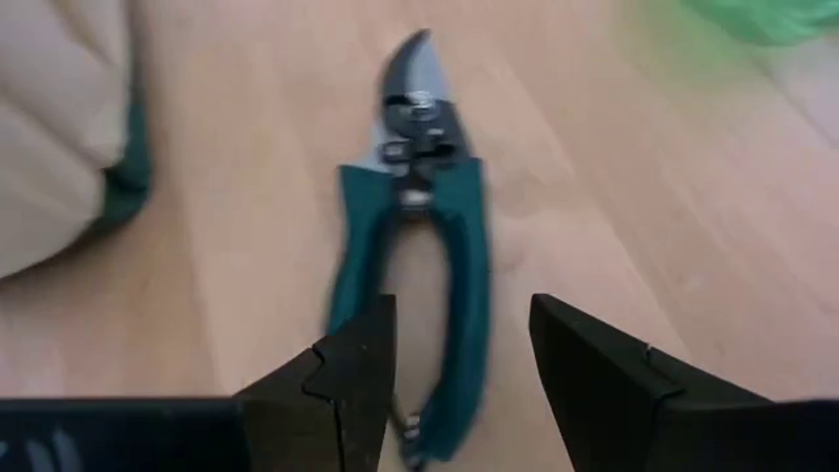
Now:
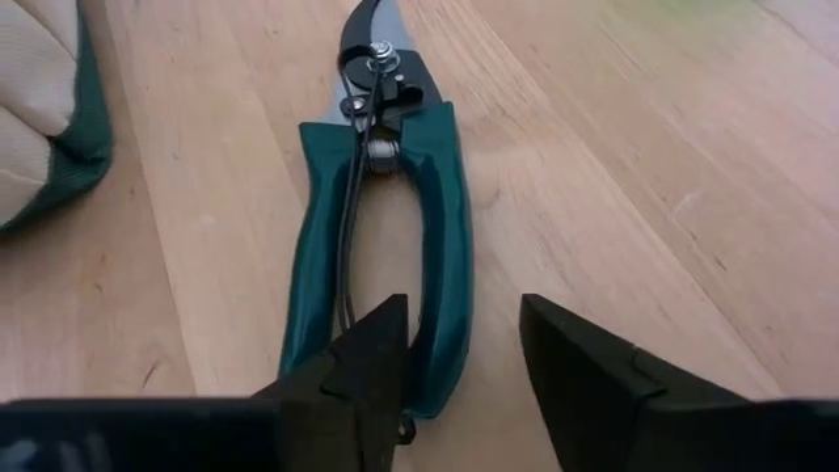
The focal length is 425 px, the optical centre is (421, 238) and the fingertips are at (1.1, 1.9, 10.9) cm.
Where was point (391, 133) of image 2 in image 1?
[424, 183]
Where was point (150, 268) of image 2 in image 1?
[187, 300]
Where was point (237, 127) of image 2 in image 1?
[277, 167]
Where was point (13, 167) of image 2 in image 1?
[70, 197]
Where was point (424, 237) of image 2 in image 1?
[449, 293]
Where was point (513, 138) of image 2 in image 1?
[539, 203]
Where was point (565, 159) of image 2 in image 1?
[585, 229]
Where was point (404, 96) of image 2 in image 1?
[438, 150]
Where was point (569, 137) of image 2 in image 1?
[590, 207]
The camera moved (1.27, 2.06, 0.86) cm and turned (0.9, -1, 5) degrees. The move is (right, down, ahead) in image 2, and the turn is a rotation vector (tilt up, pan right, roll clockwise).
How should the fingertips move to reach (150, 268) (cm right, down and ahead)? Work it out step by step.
In image 1: (187, 300)
Lens distortion: small
Without the rotation = (187, 300) rotated by (-0.9, 1, -5) degrees = (202, 326)
Disparity in y = 326 − 268 = 58 px
Pixels from centre = 326 − 238 = 88 px
Depth = (focal length × move down − pixels from centre × move ahead) ÷ disparity = (425 × 2.06 − 88 × 0.86) ÷ 58 = (875.5 − 75.68) ÷ 58 = 799.82 ÷ 58 = 13.8 cm
Right of the camera = (x − centre x) × depth ÷ focal length = (150 − 421) × 13.8 ÷ 425 = -8.8 cm
Down from the camera = (y − centre y) × depth ÷ focal length = (268 − 238) × 13.8 ÷ 425 = 1.0 cm
From the fingertips = (right, down, depth) − fingertips = (-8.8, 1.0, 13.8) − (1.1, 1.9, 10.9) = (-9.9, -0.9, 2.9) cm
Between the fingers? no
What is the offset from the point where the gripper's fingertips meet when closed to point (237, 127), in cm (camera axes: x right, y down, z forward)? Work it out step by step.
In image 1: (277, 167)
Lens distortion: small
Without the rotation = (277, 167) rotated by (-0.9, 1, -5) degrees = (280, 187)
Disparity in y = 187 − 127 = 60 px
Pixels from centre = 187 − 238 = -51 px
Depth = (focal length × move down − pixels from centre × move ahead) ÷ disparity = (425 × 2.06 − (-51) × 0.86) ÷ 60 = (875.5 − (-43.86)) ÷ 60 = 919.36 ÷ 60 = 15.3 cm
Right of the camera = (x − centre x) × depth ÷ focal length = (237 − 421) × 15.3 ÷ 425 = -6.6 cm
Down from the camera = (y − centre y) × depth ÷ focal length = (127 − 238) × 15.3 ÷ 425 = -4.0 cm
From the fingertips = (right, down, depth) − fingertips = (-6.6, -4.0, 15.3) − (1.1, 1.9, 10.9) = (-7.7, -5.9, 4.4) cm
Between the fingers? no
